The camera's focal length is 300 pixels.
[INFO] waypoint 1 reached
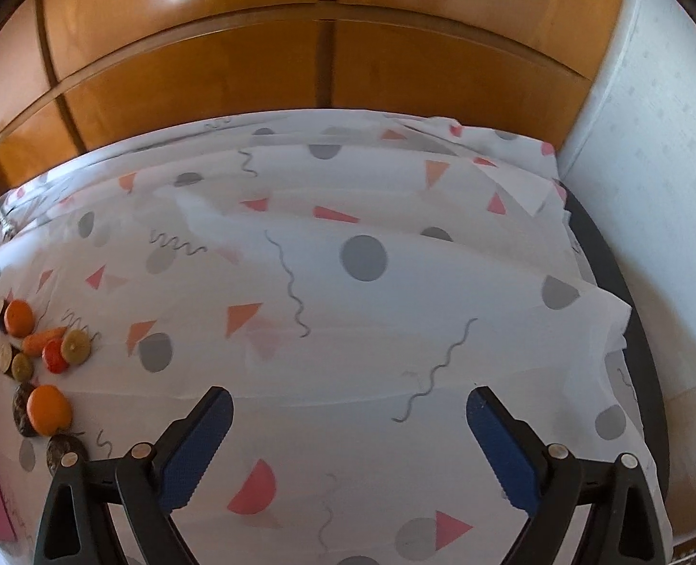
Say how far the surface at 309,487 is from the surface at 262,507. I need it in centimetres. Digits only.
3
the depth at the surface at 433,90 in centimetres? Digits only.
30
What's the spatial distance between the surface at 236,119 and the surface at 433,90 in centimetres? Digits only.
25
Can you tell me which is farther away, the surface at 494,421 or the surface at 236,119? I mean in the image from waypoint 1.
surface at 236,119
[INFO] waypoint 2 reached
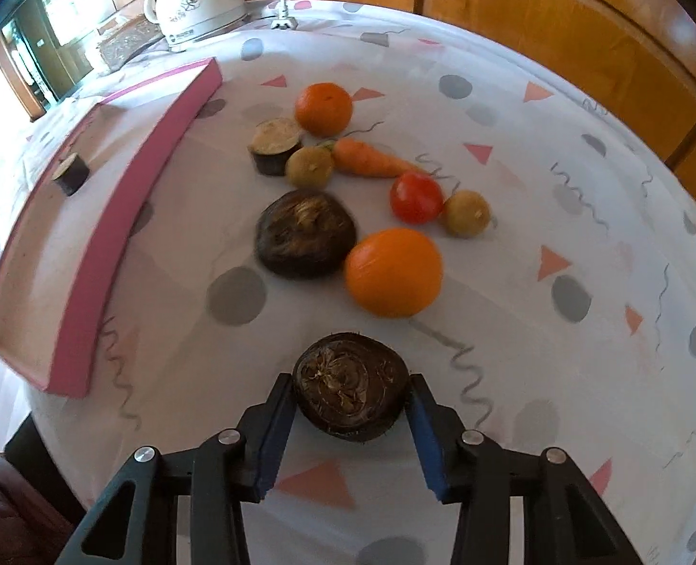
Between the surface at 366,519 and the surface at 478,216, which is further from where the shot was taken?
surface at 478,216
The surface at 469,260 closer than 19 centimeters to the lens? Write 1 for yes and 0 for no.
1
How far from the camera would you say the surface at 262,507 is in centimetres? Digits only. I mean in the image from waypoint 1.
13
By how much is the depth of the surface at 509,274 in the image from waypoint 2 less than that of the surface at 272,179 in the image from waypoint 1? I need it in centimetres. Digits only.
10
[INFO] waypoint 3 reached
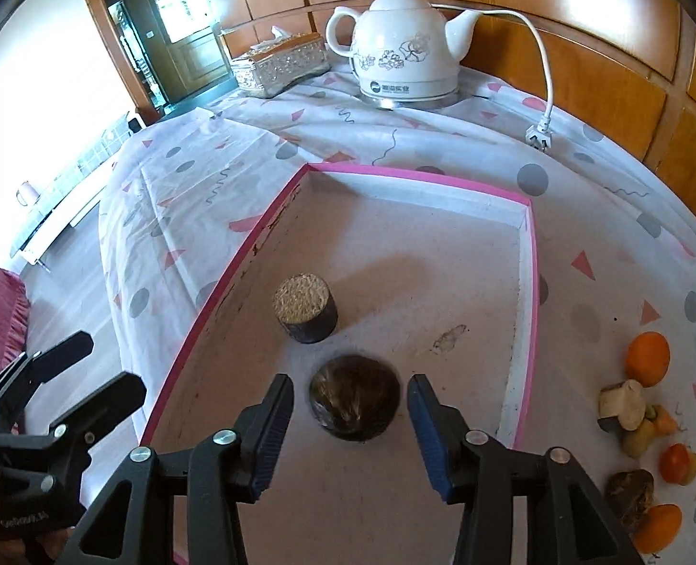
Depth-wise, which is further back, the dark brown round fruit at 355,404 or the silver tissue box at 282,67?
silver tissue box
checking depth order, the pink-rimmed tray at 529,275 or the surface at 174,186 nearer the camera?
pink-rimmed tray at 529,275
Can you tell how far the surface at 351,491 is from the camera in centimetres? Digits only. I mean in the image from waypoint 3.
13
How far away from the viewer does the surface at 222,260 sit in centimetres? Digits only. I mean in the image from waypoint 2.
15
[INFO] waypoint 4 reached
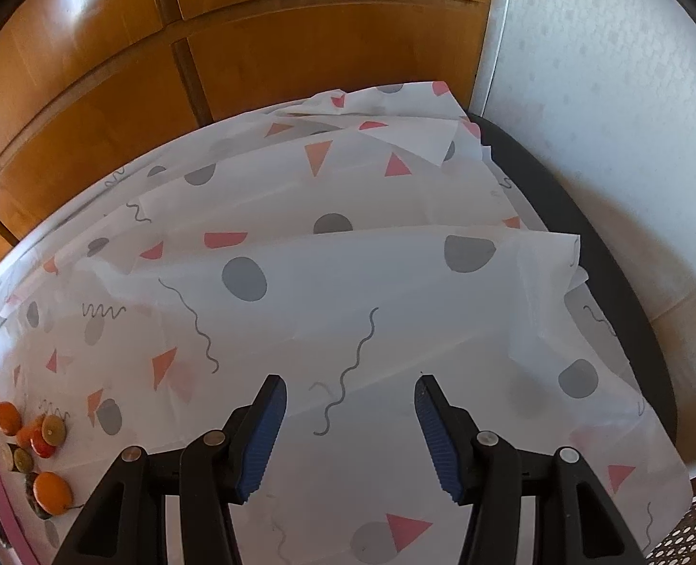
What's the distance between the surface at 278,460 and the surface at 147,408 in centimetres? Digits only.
11
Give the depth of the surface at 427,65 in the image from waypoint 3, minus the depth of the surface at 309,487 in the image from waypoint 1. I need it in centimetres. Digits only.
15
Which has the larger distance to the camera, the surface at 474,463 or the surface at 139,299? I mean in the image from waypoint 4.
surface at 139,299
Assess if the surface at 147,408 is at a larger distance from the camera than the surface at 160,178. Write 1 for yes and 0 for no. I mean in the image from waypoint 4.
0
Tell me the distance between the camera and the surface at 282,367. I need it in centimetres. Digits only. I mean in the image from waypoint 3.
17
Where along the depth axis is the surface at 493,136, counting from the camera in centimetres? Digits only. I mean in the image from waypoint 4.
32
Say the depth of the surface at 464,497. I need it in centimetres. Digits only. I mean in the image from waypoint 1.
13
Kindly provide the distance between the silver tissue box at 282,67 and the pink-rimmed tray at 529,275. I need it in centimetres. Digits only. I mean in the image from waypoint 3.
56
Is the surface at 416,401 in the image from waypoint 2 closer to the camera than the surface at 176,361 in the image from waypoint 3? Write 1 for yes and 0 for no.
1
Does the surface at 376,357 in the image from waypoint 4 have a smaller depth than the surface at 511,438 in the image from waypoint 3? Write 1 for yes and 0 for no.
0
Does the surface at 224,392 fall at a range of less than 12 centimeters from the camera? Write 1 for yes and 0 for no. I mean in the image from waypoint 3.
0
